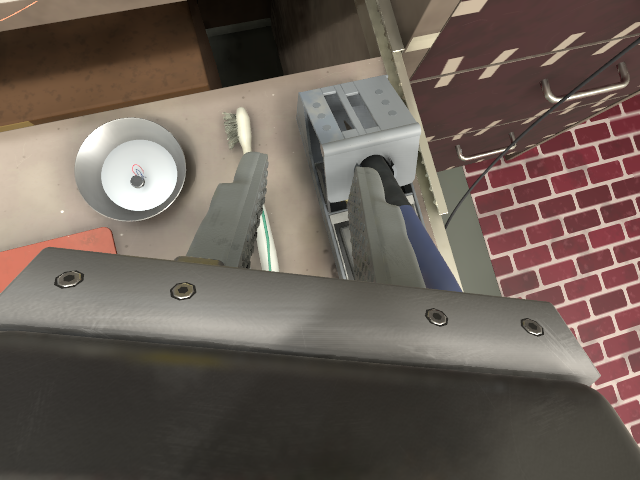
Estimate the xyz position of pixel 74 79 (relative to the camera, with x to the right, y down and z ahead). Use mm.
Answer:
(-296, -194, 444)

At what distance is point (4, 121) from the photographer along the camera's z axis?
0.431m

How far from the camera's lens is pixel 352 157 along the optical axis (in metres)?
0.242

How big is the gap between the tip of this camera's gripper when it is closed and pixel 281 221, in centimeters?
14.3

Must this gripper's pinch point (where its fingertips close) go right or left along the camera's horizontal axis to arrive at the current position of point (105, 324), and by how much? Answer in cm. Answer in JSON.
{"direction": "left", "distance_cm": 3.2}

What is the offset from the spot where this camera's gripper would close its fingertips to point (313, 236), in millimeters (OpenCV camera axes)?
(-1, 23, 141)

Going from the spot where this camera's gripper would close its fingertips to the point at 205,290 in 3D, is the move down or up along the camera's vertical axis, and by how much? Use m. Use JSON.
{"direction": "down", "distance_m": 0.036}

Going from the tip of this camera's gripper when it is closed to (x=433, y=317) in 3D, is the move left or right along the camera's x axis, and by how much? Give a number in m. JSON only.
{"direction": "right", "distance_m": 0.028}

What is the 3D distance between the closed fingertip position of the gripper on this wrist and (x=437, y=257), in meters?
0.082

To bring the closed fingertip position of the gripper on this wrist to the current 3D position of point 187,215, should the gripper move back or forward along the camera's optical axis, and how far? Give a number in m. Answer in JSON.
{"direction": "forward", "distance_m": 0.133}

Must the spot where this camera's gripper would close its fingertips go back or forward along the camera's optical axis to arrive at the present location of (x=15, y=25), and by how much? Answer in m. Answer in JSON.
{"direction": "forward", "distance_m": 0.023}

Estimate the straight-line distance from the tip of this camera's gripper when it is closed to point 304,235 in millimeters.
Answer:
143

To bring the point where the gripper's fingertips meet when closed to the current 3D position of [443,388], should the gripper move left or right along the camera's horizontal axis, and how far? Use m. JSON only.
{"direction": "right", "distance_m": 0.025}

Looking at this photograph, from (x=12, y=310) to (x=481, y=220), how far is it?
3.706 ft

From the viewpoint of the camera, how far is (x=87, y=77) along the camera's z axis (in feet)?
1.463

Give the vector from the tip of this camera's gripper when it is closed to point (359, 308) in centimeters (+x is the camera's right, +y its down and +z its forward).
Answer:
(1.3, 4.0, -8.8)

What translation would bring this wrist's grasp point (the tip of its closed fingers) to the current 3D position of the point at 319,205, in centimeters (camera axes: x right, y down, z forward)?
(0.4, -0.2, 14.4)

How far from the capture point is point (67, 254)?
0.241 feet

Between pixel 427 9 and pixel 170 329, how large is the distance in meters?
0.295

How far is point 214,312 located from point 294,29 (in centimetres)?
80.8
